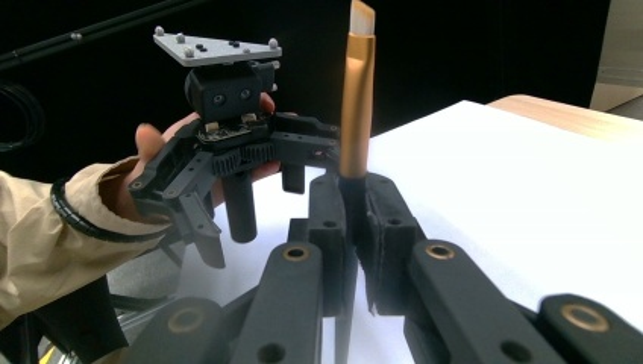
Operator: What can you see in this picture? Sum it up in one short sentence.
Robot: A paintbrush, two black grippers, a person's arm in a beige sleeve and a white surface are in view.
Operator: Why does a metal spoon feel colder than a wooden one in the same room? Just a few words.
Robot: Metal conducts heat away faster.
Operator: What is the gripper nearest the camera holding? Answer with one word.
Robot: Paintbrush
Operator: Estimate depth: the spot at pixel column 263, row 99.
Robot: 245 mm
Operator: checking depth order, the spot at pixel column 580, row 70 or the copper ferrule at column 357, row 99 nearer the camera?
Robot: The copper ferrule at column 357, row 99
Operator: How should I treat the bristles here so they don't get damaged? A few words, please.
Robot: Avoid pressing or bending them.
